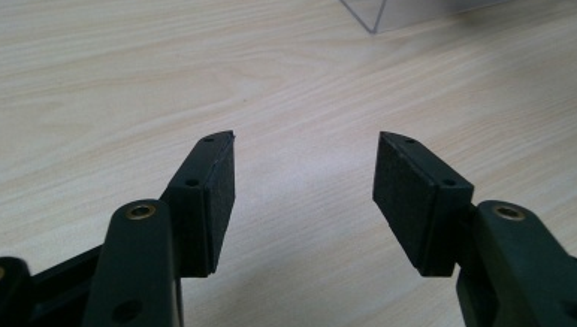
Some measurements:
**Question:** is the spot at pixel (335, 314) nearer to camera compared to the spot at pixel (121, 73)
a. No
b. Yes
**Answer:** b.

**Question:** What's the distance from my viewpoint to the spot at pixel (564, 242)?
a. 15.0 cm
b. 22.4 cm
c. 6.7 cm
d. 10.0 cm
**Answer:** a.

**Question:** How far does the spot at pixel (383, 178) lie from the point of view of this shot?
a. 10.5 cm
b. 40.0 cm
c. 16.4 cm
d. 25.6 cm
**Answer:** a.

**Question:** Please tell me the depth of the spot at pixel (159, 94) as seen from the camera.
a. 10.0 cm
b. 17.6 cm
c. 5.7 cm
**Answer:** b.

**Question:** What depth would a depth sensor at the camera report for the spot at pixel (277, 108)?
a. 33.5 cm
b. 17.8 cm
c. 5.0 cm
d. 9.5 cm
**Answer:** b.

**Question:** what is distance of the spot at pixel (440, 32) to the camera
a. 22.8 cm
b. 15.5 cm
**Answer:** a.

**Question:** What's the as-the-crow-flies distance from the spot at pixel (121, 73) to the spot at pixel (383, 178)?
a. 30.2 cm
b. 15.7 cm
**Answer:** b.

